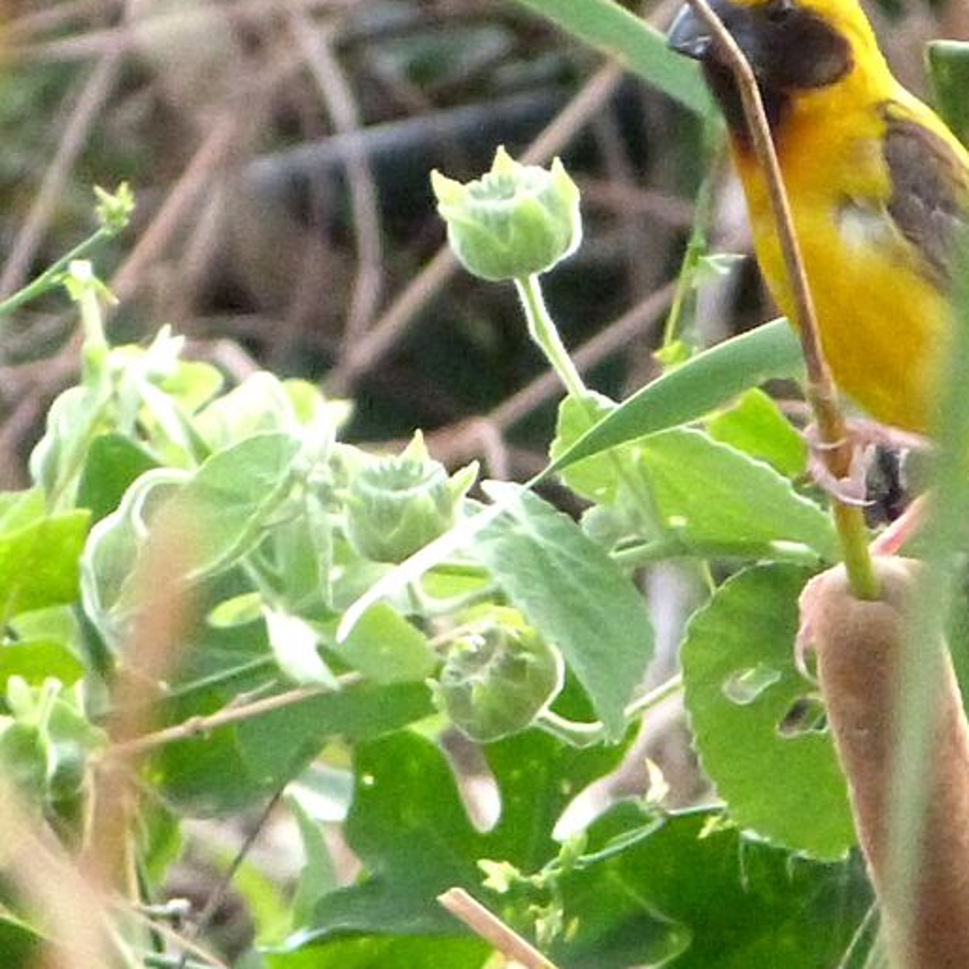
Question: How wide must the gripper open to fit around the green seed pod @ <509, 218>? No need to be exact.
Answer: 2 centimetres.

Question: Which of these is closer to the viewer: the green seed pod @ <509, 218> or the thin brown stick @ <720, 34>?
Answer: The thin brown stick.

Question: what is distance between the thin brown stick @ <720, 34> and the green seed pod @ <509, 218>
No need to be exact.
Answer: 15 centimetres.

